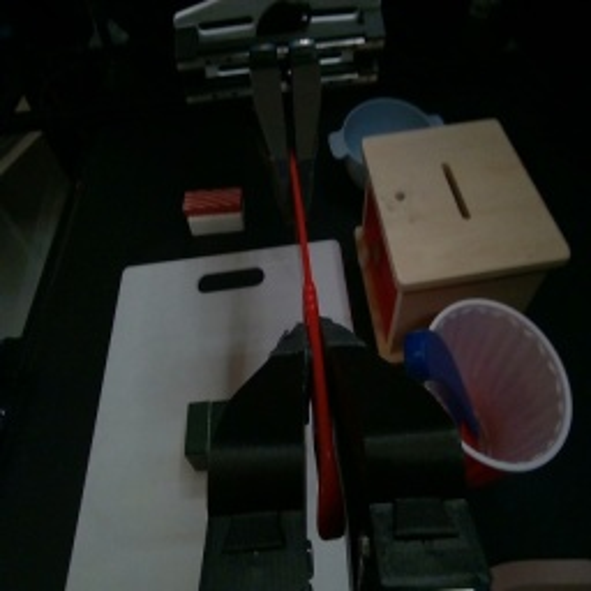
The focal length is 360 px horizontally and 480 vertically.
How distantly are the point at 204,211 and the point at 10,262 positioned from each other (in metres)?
0.23

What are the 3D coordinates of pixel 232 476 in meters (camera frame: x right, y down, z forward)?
(-0.013, 0.027, 0.071)

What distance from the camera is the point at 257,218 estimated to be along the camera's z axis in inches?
18.03

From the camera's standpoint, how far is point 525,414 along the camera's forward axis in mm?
264

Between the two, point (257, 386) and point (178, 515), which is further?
point (178, 515)

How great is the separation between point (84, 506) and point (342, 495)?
30.5 cm

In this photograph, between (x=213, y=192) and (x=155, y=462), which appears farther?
(x=213, y=192)

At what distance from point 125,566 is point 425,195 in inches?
13.53

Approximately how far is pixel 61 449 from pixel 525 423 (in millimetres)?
394

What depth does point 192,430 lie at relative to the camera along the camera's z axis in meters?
0.30

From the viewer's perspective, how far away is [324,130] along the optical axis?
53.7cm

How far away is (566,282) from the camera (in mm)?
394

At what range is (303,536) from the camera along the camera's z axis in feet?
0.23

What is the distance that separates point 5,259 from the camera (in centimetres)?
41.9

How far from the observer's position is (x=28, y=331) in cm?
39.3

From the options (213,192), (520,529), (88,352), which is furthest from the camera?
(213,192)

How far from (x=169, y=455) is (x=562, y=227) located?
1.572 feet

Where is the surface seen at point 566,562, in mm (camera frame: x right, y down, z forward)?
(186, 138, 249)

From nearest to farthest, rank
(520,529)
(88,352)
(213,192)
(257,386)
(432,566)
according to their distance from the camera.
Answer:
(432,566), (257,386), (520,529), (88,352), (213,192)

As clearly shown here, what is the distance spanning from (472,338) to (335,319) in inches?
5.51

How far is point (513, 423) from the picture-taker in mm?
275

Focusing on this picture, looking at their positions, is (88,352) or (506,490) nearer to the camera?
(506,490)

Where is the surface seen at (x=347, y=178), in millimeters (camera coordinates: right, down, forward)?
(66, -118, 486)
